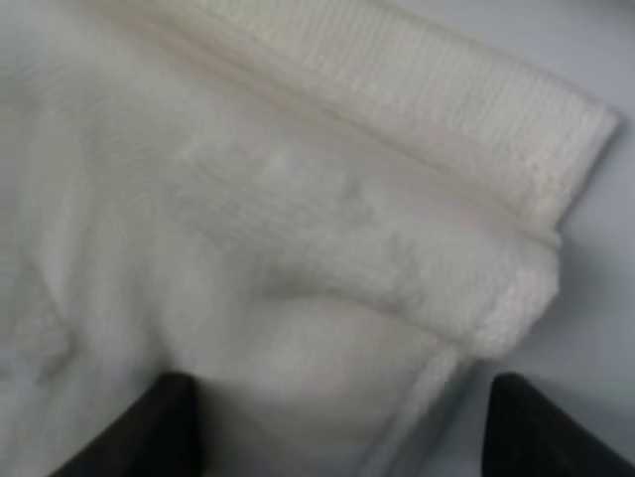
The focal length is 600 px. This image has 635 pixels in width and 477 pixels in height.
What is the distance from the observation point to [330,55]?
0.312 feet

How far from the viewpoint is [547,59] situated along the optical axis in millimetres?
94

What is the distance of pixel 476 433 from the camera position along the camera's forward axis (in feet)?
0.385

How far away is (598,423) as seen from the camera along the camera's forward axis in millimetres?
116

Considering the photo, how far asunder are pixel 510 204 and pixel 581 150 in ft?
0.044

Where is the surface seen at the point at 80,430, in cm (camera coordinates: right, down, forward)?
(-4.6, 3.7, 11.8)

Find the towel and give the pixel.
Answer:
[298,248]

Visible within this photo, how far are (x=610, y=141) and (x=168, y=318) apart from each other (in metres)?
0.080

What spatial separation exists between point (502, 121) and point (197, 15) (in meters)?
0.051

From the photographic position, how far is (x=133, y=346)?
0.110 meters

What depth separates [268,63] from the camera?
9.6 centimetres

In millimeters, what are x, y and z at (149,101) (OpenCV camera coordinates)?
(-26, -22, 95)

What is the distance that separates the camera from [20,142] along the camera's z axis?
10.0cm

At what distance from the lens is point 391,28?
0.307 feet
